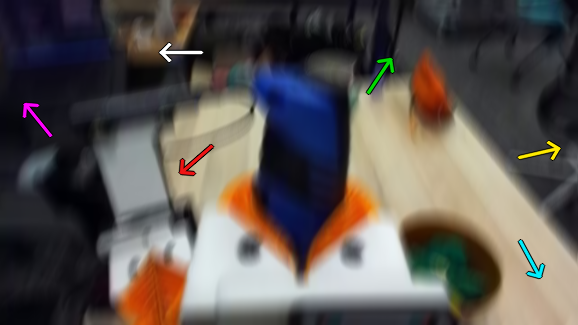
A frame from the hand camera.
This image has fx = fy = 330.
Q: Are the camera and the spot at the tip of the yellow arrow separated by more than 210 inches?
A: no
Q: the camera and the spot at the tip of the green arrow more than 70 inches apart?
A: yes
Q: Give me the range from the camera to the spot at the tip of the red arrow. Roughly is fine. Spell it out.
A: twenty-seven inches
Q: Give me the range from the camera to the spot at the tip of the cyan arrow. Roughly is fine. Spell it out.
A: twenty inches
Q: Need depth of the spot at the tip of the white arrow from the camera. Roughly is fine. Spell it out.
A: fifty-five inches
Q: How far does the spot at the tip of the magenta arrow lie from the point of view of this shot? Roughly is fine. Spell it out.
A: thirty-six inches
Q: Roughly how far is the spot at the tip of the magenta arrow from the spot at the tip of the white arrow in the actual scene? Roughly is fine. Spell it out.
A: twenty-three inches
